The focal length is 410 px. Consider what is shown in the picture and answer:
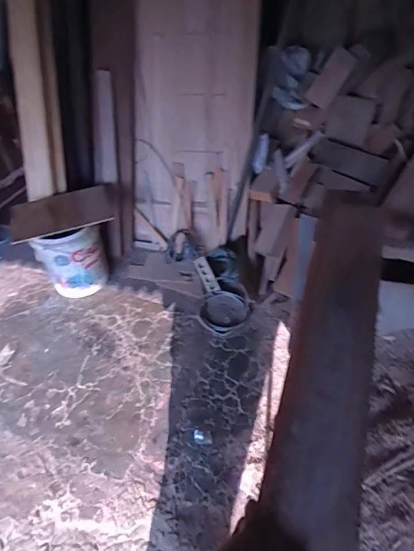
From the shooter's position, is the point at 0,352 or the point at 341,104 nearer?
the point at 0,352

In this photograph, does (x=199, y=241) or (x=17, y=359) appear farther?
(x=199, y=241)

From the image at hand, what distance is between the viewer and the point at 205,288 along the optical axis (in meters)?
1.88

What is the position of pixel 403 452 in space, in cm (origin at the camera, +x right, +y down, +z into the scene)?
(55.4, 49.9, 114.4)

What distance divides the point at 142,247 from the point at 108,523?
124.0cm

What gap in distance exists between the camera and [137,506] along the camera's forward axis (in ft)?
4.17

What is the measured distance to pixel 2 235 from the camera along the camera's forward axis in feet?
6.66

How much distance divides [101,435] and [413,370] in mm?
1097

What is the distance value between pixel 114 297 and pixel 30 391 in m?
0.55

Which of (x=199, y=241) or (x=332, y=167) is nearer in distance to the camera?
(x=332, y=167)

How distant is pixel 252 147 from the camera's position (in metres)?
1.96

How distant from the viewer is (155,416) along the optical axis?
4.833 ft

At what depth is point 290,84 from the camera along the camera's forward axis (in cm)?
206.2

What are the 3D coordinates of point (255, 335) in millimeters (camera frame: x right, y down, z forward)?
(205, 257, 1738)

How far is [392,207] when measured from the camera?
1.48m

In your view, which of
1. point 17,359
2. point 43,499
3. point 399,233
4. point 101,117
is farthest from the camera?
point 101,117

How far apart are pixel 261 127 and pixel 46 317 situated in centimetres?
136.3

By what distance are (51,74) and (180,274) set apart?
3.293 ft

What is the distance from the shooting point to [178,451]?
1.39 metres

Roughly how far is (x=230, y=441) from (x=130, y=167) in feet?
4.58

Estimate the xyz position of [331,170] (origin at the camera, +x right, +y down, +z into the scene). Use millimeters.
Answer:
(558, -470, 1822)

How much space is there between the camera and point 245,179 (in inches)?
79.01

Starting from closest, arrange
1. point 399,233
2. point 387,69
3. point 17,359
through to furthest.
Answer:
1. point 399,233
2. point 17,359
3. point 387,69
